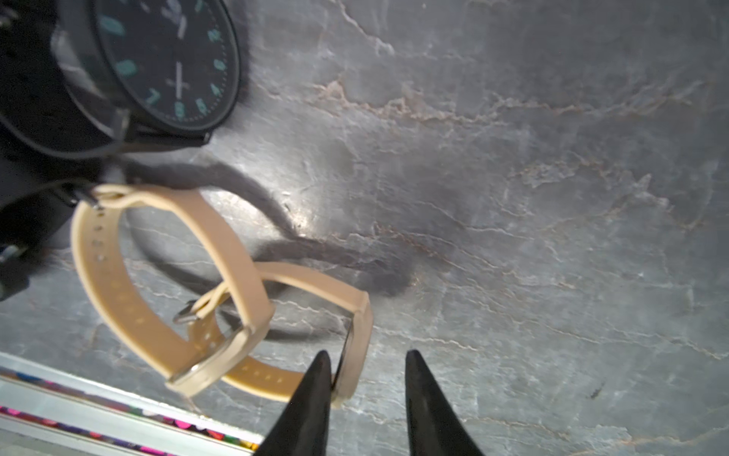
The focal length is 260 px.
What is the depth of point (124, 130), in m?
0.062
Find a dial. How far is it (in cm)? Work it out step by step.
Pixel: (168, 41)
Endpoints: (110, 65), (239, 65)
Size in pixels = 239 - 110 = 129 px
Actual size ~ 3.4 cm
Distance from the camera = focal length * actual size / size in pixels = 260 * 3.4 / 129 = 6.9 cm
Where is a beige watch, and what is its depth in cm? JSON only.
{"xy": [112, 295], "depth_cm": 9.6}
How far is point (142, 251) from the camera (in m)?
0.110
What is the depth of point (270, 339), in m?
0.125
